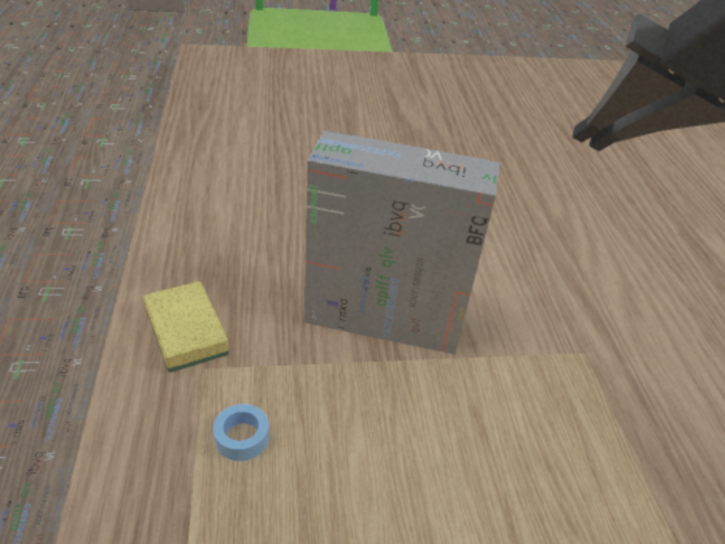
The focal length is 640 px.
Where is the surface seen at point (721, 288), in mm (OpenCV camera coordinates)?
(462, 21, 818)

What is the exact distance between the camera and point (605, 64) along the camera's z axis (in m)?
1.343

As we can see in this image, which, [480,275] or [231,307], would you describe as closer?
[231,307]

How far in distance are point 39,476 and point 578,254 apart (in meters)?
1.163

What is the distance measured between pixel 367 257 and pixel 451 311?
0.104 m

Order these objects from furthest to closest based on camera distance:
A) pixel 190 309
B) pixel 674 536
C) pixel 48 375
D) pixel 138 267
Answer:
pixel 48 375, pixel 138 267, pixel 190 309, pixel 674 536

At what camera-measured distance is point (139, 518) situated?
21.06 inches

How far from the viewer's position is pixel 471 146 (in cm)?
104.2

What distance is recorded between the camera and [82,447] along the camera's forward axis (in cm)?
58.2

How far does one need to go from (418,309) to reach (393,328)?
42 millimetres

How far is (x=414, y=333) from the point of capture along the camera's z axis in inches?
27.18

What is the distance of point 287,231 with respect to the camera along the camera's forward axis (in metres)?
0.840

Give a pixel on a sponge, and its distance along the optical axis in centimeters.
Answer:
(185,326), 66.7 centimeters

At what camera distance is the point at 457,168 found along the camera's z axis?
588mm

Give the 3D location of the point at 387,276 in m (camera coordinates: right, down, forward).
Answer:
(0.025, 0.005, 0.647)

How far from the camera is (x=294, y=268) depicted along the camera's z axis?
2.576ft

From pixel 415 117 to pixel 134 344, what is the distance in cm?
63.4

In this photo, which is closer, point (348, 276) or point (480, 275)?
point (348, 276)

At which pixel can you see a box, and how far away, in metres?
(393,238), 0.615 metres
